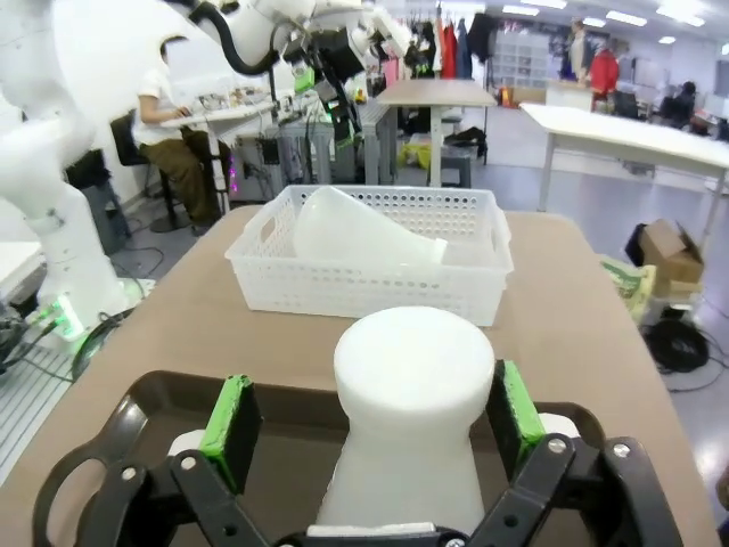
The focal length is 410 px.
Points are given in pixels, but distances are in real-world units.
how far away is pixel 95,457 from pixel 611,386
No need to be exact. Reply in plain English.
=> Somewhere around 45 cm.
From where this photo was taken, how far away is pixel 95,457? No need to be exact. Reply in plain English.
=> About 26 cm.
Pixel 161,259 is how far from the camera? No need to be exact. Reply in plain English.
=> Its depth is about 235 cm.
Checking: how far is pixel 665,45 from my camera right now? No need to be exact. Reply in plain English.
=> That's 395 cm.
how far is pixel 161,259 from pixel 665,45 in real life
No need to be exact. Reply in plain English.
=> Roughly 656 cm in a straight line.
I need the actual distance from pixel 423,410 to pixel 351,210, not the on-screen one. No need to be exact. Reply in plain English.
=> Around 39 cm.
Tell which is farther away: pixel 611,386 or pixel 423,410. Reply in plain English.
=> Pixel 611,386, I'd say.
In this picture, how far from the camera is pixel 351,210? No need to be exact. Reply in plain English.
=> 47 cm, roughly.
